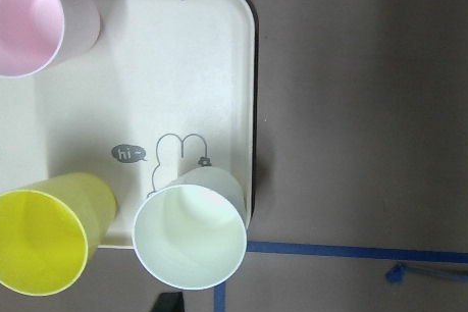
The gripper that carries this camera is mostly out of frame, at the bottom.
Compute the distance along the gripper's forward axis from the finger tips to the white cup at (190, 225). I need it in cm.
23.3 cm

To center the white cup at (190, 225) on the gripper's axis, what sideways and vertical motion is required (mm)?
left 103 mm, down 49 mm

